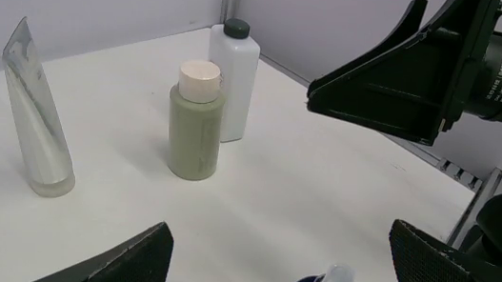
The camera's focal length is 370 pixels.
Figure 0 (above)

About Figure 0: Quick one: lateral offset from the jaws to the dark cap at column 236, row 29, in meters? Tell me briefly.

It comes to 0.060 meters to the left.

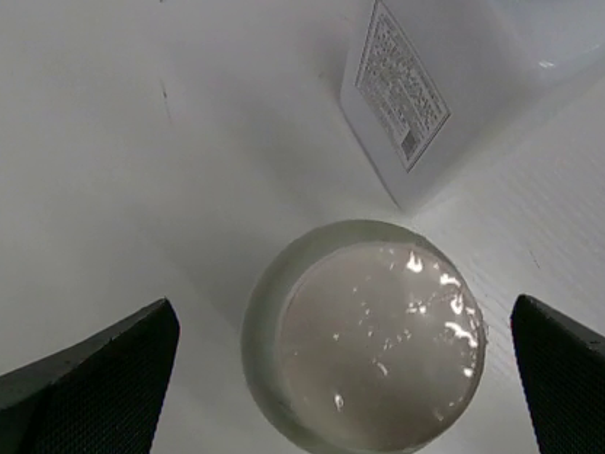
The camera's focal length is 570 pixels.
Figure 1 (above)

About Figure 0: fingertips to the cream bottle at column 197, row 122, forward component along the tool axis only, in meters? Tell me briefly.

0.267 meters ahead.

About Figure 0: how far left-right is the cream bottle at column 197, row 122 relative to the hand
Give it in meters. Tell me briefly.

Just about 0.102 meters to the left.

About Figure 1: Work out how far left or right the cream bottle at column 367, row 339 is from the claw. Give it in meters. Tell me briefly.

Around 0.006 meters to the right.

